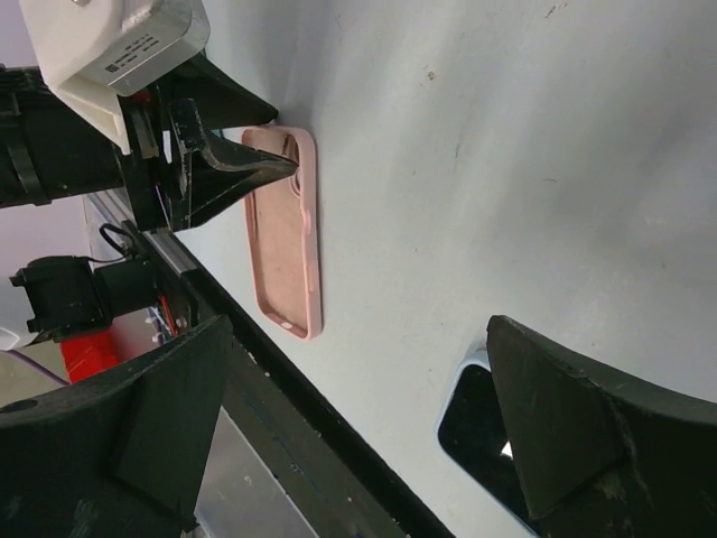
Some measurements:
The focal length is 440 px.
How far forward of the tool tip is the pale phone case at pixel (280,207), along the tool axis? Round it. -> About 6 in
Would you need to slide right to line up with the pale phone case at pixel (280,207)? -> No
